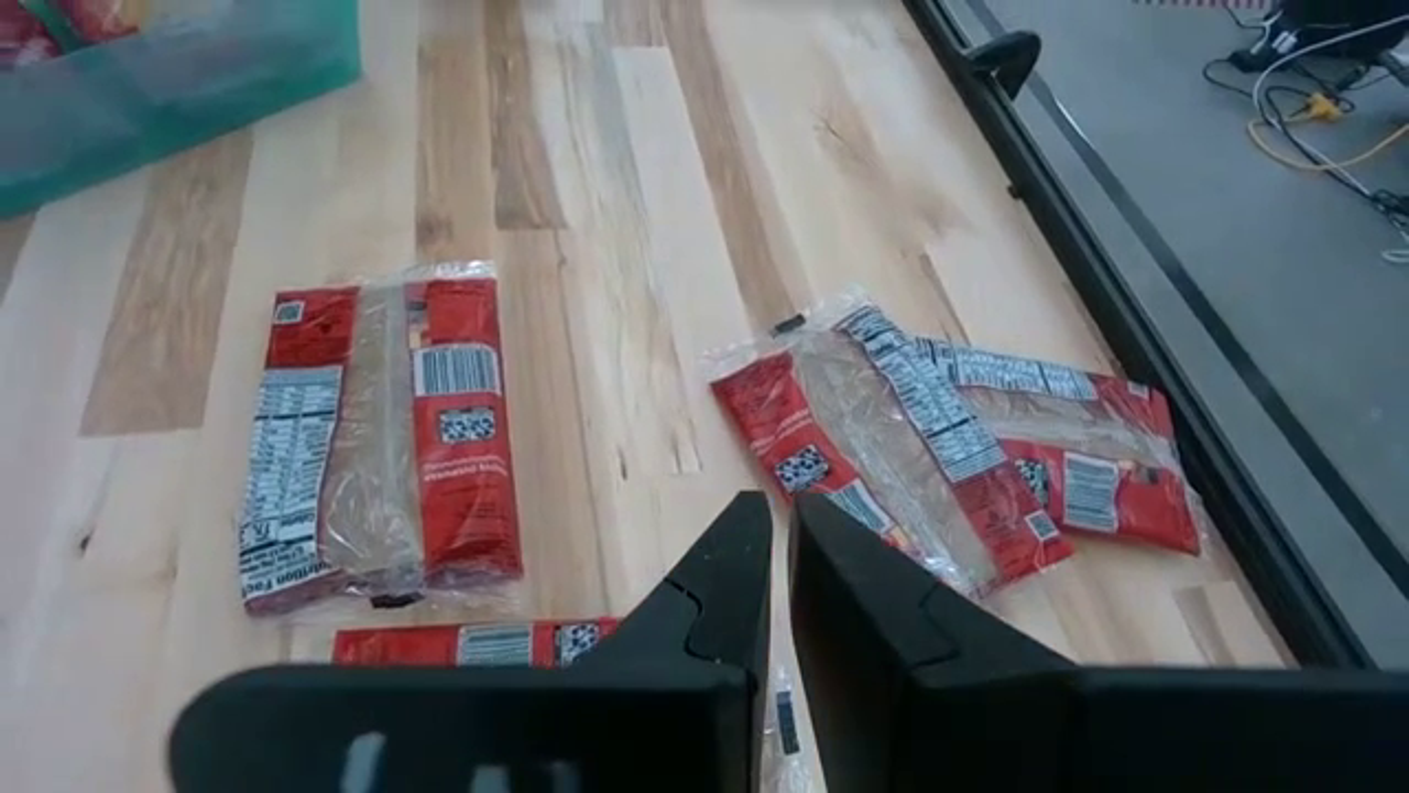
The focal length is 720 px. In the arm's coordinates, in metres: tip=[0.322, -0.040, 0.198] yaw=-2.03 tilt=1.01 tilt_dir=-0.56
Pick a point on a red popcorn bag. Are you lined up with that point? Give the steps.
Red popcorn bag: pixel (1084, 426)
Spot straight below the gripper: (658, 768)
Error right in the image: about 0.213 m
Error up in the image: about 0.163 m
Image right, in the arm's axes = (cos(yaw), sin(yaw)) = (cos(-2.03), sin(-2.03)) = (-0.443, -0.896)
Image up, in the arm's axes = (-sin(yaw), cos(yaw)) = (0.896, -0.443)
Move = error right * image right + error up * image up = 0.213 * (-0.443, -0.896) + 0.163 * (0.896, -0.443) = (0.052, -0.263) m
Target = tip + move = (0.322, -0.040) + (0.052, -0.263) = (0.374, -0.303) m
Distance to move = sqrt(0.052^2 + (-0.263)^2) = 0.268 m
Lined up (within 0.02 m)? 0.268 >= 0.02, so no
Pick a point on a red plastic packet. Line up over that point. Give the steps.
Red plastic packet: pixel (544, 646)
Spot straight below the gripper: (658, 768)
Error right in the image: about -0.047 m
Error up in the image: about 0.037 m
Image right, in the arm's axes = (cos(yaw), sin(yaw)) = (cos(-2.03), sin(-2.03)) = (-0.443, -0.896)
Image up, in the arm's axes = (-sin(yaw), cos(yaw)) = (0.896, -0.443)
Move = error right * image right + error up * image up = -0.047 * (-0.443, -0.896) + 0.037 * (0.896, -0.443) = (0.054, 0.026) m
Target = tip + move = (0.322, -0.040) + (0.054, 0.026) = (0.376, -0.014) m
Distance to move = sqrt(0.054^2 + 0.026^2) = 0.060 m
Lined up already (within 0.02 m)? 0.060 >= 0.02, so no
